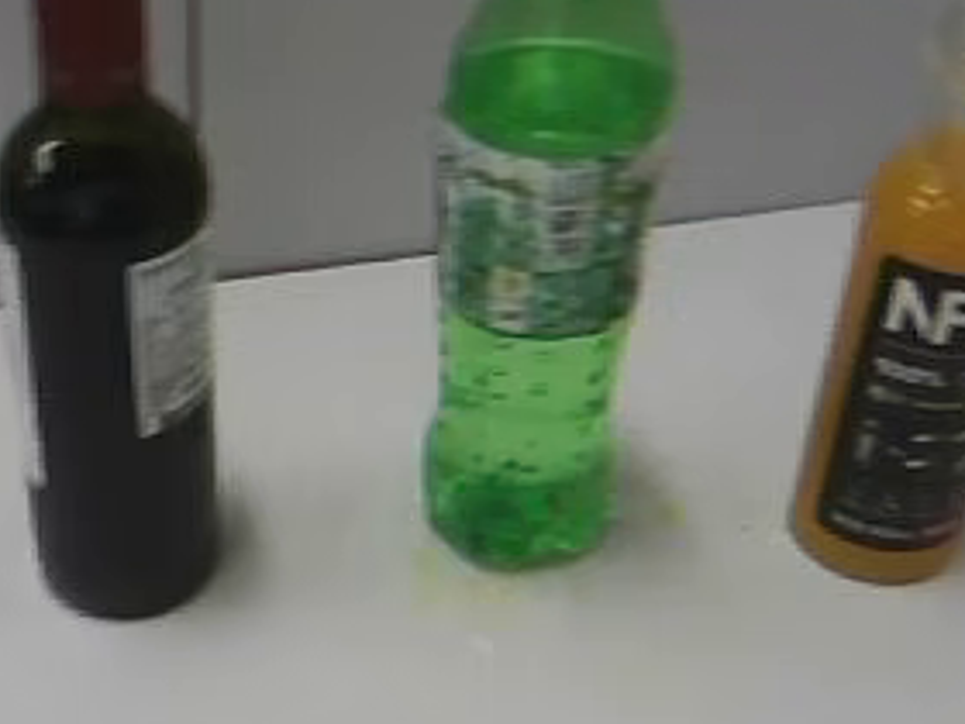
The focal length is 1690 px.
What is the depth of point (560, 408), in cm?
51.4
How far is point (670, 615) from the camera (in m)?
0.546
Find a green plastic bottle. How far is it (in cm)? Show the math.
Position in the image: (553, 253)
Opposite edges: (437, 154), (655, 187)
Size in the image = √((655 - 437)² + (187 - 154)²) = 220 px
Real size ≈ 6.1 cm
Depth = focal length · real size / size in the image = 1690 · 6.1 / 220 = 46.9 cm
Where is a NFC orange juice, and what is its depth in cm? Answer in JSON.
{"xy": [935, 325], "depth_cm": 47.6}
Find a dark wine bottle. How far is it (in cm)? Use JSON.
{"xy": [112, 325], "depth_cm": 45.7}
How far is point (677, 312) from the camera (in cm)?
67.0
